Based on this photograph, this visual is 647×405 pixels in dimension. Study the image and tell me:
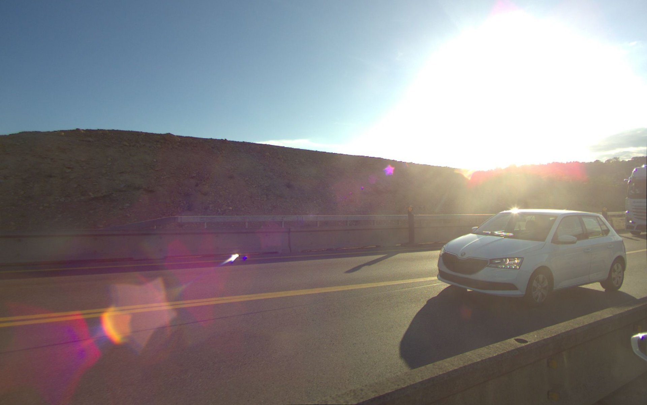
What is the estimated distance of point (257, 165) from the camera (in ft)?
61.3

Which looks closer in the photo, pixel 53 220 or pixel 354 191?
pixel 53 220

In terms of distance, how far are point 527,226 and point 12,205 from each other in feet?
52.2

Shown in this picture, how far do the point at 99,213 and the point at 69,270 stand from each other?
5.92 meters

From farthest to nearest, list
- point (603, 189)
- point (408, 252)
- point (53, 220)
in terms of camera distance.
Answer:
point (603, 189), point (53, 220), point (408, 252)

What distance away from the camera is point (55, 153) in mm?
14277

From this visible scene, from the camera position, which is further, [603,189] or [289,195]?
[603,189]

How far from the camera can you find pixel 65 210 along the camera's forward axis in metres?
11.9

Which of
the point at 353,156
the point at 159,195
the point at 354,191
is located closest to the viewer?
the point at 159,195

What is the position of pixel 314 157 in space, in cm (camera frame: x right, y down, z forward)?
(-77, -315, 2281)

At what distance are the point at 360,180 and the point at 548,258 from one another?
1675 cm

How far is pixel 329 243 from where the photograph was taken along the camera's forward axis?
37.5 ft

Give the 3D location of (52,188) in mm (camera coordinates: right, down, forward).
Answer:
(-10392, -596, 12610)

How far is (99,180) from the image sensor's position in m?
13.8

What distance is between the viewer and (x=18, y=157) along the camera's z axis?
13481mm

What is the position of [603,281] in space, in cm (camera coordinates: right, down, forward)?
(562, 149, 673)

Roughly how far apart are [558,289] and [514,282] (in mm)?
697

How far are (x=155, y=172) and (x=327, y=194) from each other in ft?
28.4

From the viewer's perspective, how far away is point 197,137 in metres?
19.5

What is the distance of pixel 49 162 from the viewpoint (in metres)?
13.7

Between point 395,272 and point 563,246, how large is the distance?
312 centimetres

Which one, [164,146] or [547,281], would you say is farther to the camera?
[164,146]

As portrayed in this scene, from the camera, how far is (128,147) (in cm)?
1616
